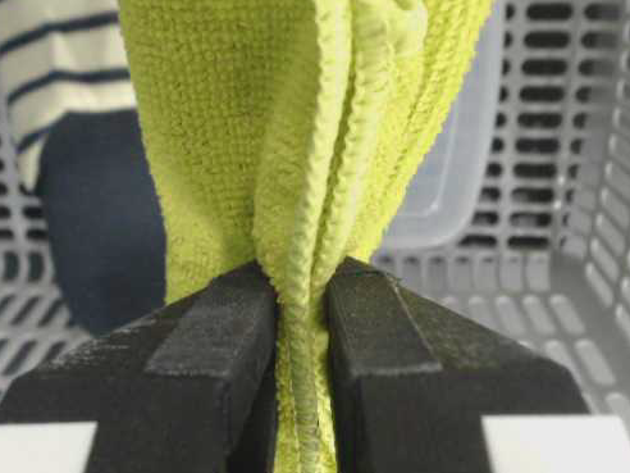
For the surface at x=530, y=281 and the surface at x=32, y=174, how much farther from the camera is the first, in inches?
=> 3.6
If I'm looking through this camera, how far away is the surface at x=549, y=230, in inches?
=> 17.3
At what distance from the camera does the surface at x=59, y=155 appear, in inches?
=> 13.5
